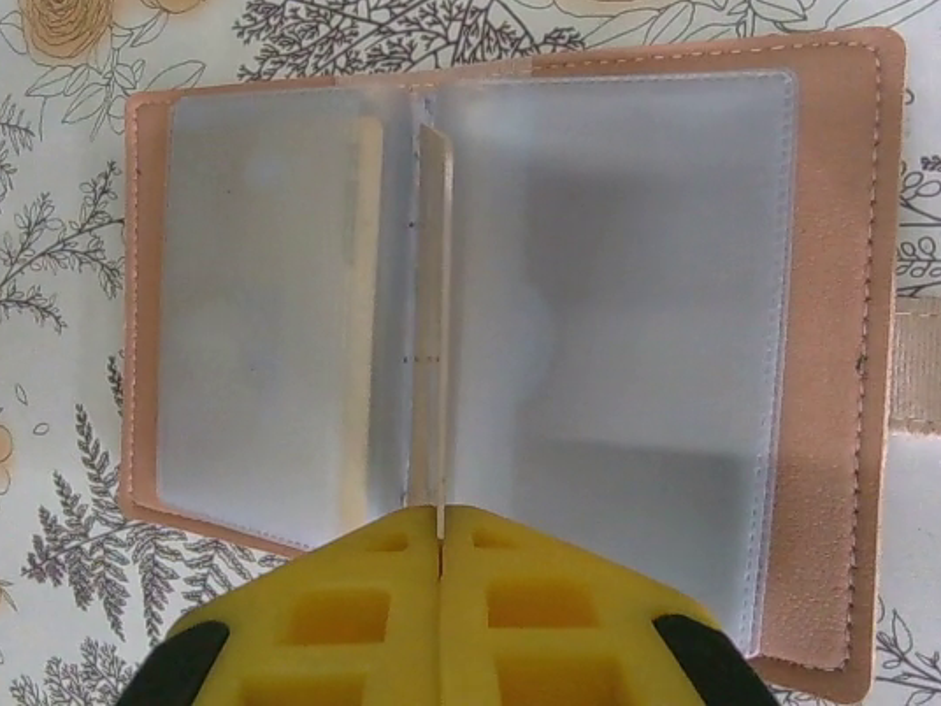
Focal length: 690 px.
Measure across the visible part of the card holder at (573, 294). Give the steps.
True span: about 15.8 cm
Opposite edges: (128, 328), (886, 366)
Span in the image = sqrt((886 - 128)^2 + (366 - 328)^2) = 759 px
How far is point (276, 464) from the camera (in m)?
0.146
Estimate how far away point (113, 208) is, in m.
0.178
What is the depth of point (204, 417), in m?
0.156
